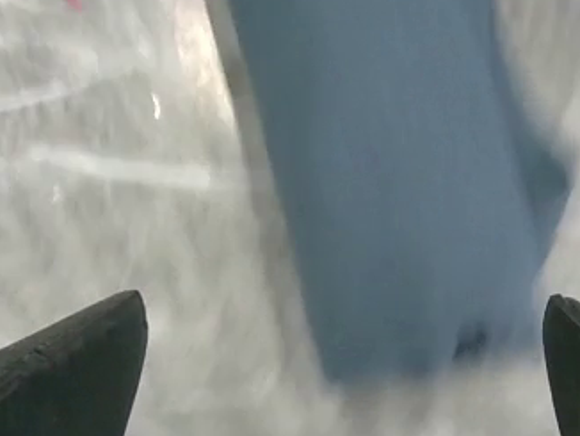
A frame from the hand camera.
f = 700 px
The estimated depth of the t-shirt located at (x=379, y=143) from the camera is 23.8 cm.
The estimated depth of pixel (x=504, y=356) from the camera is 26.1 cm.
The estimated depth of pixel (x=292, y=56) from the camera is 23.7 cm.
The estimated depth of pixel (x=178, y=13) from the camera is 24.4 cm.
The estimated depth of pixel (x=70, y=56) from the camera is 23.8 cm.
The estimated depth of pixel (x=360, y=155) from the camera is 23.7 cm.
